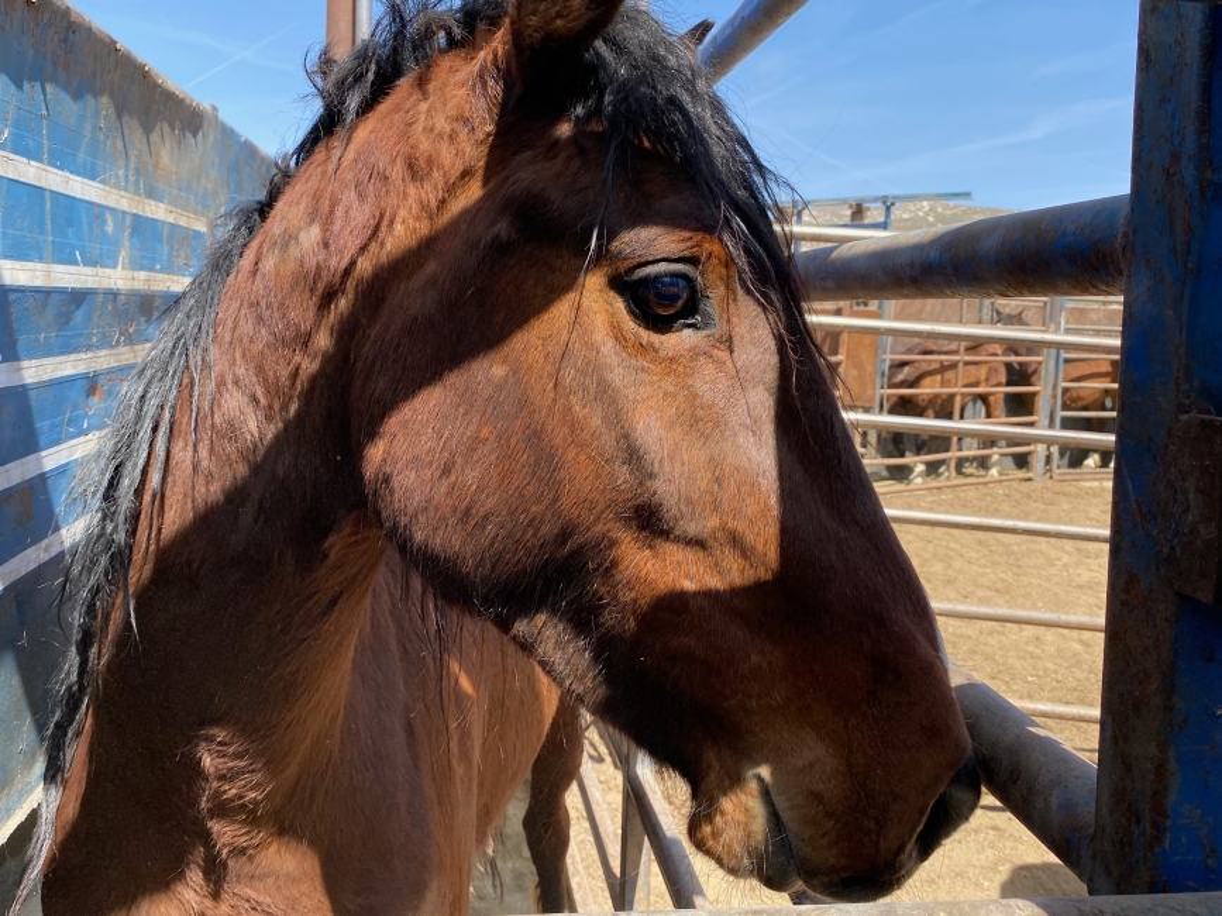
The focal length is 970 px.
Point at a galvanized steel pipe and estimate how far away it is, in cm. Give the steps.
Pixel: (983, 258)
Edge pixels: (802, 278), (1121, 244)
Size in the image = sqrt((1121 - 802)^2 + (278 - 244)^2) = 321 px
True size: about 40.0 cm
Depth = focal length * true size / size in the image = 970 * 40.0 / 321 = 120.9 cm
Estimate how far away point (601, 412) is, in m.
1.198
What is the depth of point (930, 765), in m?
1.153
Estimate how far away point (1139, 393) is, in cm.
100.1
